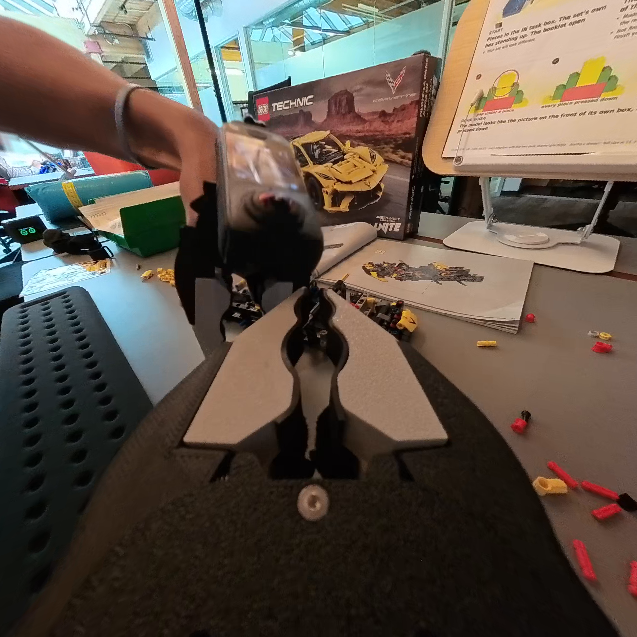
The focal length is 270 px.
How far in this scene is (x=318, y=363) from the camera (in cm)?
26.7

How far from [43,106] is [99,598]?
31.0 centimetres

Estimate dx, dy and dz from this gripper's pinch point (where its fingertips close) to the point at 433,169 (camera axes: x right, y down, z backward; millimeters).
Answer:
(187, -226, -281)

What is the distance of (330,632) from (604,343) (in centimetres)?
33.4

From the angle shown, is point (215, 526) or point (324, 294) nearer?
point (215, 526)

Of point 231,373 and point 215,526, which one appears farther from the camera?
point 231,373

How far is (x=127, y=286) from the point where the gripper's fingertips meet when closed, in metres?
0.445

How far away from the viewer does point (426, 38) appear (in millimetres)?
3110

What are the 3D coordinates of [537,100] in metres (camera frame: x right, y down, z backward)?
(0.275, -0.273, -0.335)

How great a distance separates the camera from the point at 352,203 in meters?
0.544

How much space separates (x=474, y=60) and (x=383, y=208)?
22.6cm

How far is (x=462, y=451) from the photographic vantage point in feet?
0.202

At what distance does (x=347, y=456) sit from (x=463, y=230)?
505 millimetres

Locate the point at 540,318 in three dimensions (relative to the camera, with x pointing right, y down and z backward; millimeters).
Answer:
(245, 0, -294)

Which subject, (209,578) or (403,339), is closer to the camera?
(209,578)

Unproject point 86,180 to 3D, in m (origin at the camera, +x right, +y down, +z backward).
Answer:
(-0.811, -0.482, -0.934)

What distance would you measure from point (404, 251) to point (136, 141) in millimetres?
386

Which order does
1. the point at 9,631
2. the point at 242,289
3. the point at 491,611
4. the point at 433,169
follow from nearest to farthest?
1. the point at 491,611
2. the point at 9,631
3. the point at 242,289
4. the point at 433,169

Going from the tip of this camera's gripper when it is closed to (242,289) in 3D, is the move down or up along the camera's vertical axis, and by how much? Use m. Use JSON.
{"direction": "up", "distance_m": 0.025}

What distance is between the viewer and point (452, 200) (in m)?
1.538

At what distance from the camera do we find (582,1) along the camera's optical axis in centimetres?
30.2

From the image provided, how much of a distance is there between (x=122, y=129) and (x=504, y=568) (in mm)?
308

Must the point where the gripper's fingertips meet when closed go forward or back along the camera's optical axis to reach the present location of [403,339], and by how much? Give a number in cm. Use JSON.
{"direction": "forward", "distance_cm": 12.1}

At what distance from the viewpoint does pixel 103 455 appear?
18.4 centimetres

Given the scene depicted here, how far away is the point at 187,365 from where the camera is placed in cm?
28.3

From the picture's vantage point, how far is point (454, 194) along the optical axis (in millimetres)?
1526

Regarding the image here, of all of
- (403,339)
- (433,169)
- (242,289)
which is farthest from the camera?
(433,169)
